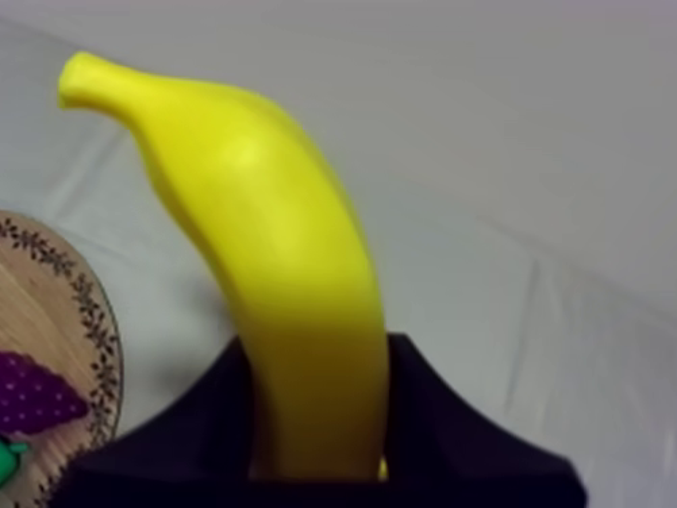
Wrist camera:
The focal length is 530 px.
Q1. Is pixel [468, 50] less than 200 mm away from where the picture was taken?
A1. no

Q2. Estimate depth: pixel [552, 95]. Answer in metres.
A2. 0.422 m

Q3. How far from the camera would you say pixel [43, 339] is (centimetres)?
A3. 38.7 cm

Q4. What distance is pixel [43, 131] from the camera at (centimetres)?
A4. 46.8 cm

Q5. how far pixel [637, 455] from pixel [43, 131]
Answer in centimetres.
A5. 71.7 cm

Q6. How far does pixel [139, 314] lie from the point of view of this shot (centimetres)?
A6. 42.1 cm

